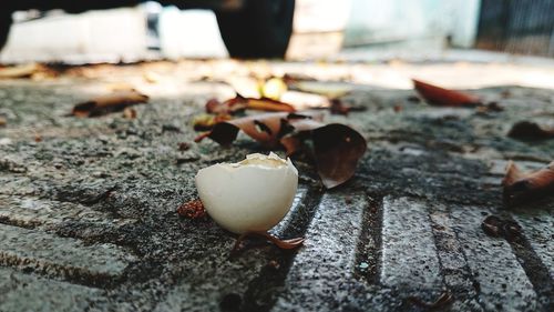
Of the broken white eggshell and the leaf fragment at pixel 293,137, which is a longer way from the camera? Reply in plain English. Between the broken white eggshell and the leaf fragment at pixel 293,137, the object deeper in the scene is the leaf fragment.
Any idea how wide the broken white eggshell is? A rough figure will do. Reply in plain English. A grasp on the broken white eggshell requires a jaw opening of about 38 mm.
